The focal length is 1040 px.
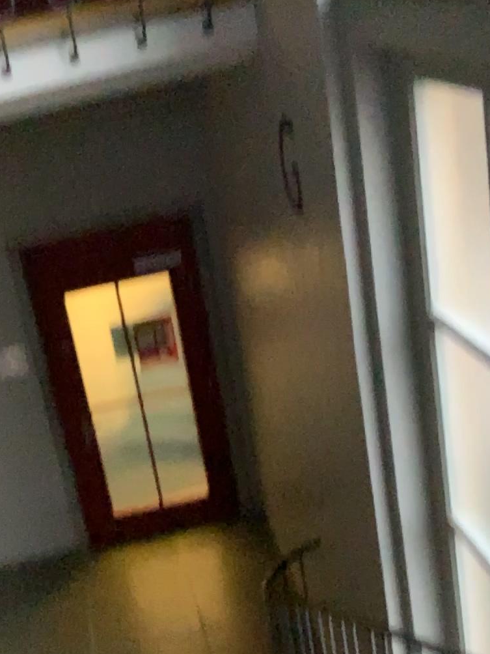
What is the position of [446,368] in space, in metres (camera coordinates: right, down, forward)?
(0.76, 0.16, 4.01)

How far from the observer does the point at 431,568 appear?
4.18 meters

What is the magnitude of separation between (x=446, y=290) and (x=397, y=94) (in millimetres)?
707

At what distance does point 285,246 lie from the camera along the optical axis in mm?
4623

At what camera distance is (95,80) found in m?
4.40

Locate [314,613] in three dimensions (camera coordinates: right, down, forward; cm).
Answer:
(32, 130, 472)

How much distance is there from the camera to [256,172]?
16.1 feet

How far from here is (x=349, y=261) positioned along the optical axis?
394cm

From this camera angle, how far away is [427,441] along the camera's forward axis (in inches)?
158

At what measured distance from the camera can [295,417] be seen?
5.01 m

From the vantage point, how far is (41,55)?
4.29m

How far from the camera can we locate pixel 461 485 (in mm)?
4114

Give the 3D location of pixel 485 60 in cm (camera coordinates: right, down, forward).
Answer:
(57, -63, 255)
